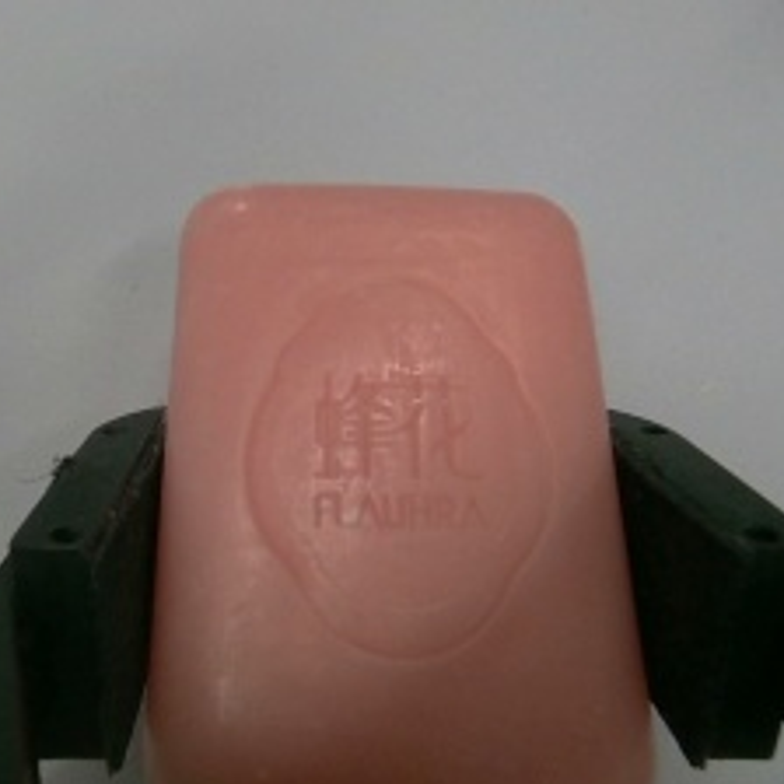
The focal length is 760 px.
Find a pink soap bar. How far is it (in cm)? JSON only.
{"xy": [400, 677], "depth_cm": 6.8}
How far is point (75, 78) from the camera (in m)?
0.14
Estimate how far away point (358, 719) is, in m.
0.07
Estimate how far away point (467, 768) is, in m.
0.07
